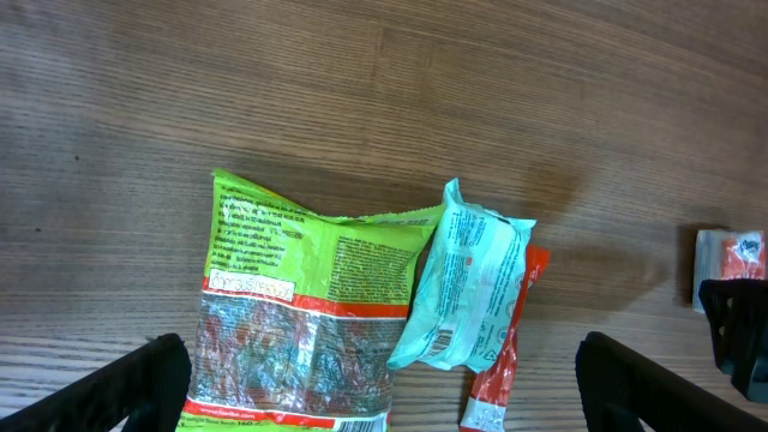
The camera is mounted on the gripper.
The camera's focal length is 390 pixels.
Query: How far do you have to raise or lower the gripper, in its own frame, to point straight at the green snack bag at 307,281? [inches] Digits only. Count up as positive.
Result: -2.5
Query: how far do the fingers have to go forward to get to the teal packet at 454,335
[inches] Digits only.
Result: 4.7
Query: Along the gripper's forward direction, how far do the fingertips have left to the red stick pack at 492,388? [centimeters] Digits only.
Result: 12.9
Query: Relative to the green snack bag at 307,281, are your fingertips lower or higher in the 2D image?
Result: lower
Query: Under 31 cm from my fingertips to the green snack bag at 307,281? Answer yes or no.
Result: yes
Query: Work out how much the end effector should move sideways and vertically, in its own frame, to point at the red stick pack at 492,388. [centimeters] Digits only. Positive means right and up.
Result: [+7.8, -16.4]
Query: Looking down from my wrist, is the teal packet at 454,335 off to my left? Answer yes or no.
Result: no
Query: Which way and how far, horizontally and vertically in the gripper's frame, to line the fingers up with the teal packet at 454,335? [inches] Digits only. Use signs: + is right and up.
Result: [+1.7, -4.1]
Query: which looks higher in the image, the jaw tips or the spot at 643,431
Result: the jaw tips
